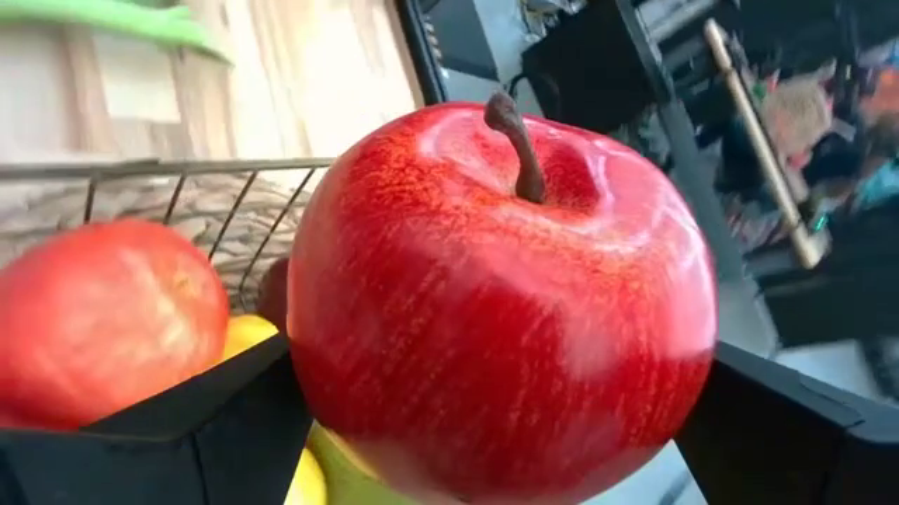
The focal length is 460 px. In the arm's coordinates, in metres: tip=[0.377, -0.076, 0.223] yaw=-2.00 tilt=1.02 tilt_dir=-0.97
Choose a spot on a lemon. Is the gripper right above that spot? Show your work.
Lemon: at (250, 330)
Spot straight below the gripper: (489, 333)
Gap right in the image ≈ -0.010 m
Gap up in the image ≈ 0.034 m
Image right, in the arm's axes = (cos(yaw), sin(yaw)) = (cos(-2.00), sin(-2.00)) = (-0.416, -0.909)
Image up, in the arm's axes = (-sin(yaw), cos(yaw)) = (0.909, -0.416)
Move = gap right × image right + gap up × image up = -0.010 × (-0.416, -0.909) + 0.034 × (0.909, -0.416) = (0.035, -0.005) m
Goal = tip + move = (0.377, -0.076) + (0.035, -0.005) = (0.412, -0.081) m
Distance to move = √(0.035² + (-0.005)²) = 0.035 m
Lined up (within 0.02 m)? 0.035 ≥ 0.02, so no
